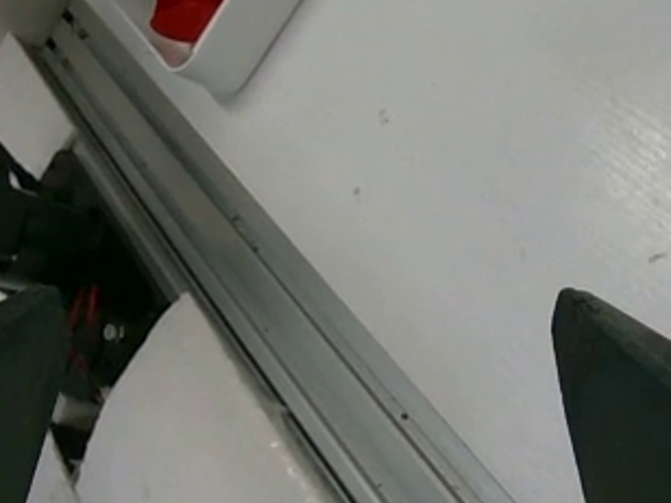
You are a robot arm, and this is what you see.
Not the pixel distance, the real one: how far is the point at 334,255 from the point at 147,443?
=> 0.158 meters.
Determine the distance from the point at 399,133 to the point at 541,471.
=> 0.176 meters.
If you stretched a string from the point at 1,70 straight to the point at 576,403, how long would it be?
=> 0.724 meters.
Looking at this photo, what's the depth of the point at 576,403?
=> 0.137 meters.
